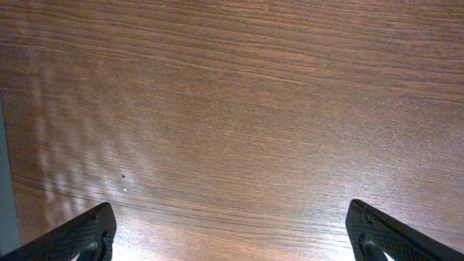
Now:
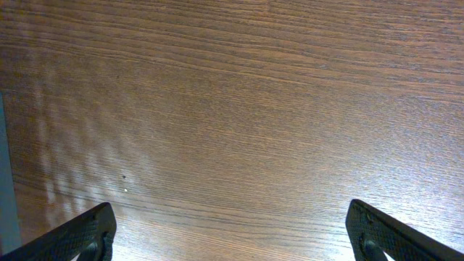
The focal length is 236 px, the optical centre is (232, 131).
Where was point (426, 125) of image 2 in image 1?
[427, 125]
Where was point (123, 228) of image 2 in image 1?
[123, 227]
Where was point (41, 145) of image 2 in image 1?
[40, 144]
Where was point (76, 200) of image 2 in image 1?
[75, 199]
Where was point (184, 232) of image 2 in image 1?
[184, 232]
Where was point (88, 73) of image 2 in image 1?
[87, 72]
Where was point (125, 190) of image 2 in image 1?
[125, 189]
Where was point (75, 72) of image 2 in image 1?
[74, 71]
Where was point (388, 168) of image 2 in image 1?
[389, 168]
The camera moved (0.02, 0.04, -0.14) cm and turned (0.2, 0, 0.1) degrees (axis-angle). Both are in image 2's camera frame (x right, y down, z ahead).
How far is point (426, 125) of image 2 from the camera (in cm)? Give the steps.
Same point in image 1: (427, 125)
Lens distortion: small
Without the rotation = (427, 125) rotated by (-0.2, 0, -0.1) degrees = (427, 125)
Shift in x = 427 − 426 = 1 px, too small to triangulate
Depth ≈ 19.2 cm
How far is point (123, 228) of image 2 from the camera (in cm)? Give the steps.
Same point in image 1: (123, 227)
Lens distortion: small
Without the rotation = (123, 227) rotated by (-0.2, 0, -0.1) degrees = (123, 228)
Shift in x = 123 − 123 = 0 px, too small to triangulate
Depth ≈ 27.6 cm
